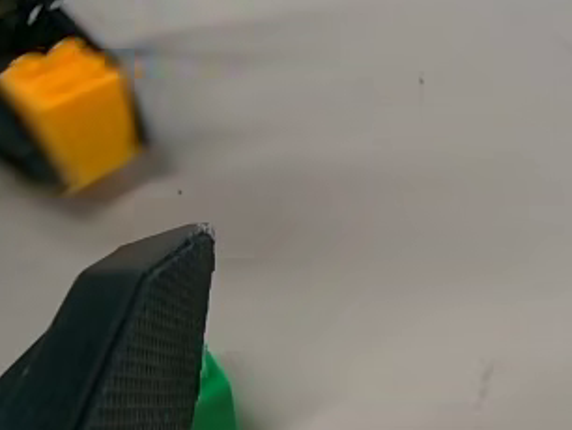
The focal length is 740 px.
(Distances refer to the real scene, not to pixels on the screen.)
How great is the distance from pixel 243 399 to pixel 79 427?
0.541ft

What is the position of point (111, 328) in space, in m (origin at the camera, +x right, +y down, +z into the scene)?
(-0.016, 0.010, 0.072)

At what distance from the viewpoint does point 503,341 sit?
0.757 ft

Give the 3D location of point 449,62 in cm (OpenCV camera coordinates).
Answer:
(8.0, -7.5, 35.6)

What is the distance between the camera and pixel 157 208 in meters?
0.286

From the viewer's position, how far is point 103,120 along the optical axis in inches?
10.45

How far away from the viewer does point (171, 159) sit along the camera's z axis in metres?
0.306

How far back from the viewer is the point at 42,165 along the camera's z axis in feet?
0.890

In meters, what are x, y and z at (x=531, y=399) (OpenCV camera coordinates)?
(0.071, 0.053, 0.213)

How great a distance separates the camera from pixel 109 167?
0.276 metres

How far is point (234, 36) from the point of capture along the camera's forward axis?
1.239ft

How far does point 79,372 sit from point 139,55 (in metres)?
0.317

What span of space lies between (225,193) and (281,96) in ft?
0.224

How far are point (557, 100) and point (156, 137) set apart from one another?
0.592 feet

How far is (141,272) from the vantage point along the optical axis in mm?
79

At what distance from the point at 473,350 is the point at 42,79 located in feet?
0.554

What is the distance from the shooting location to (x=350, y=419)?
8.50 inches
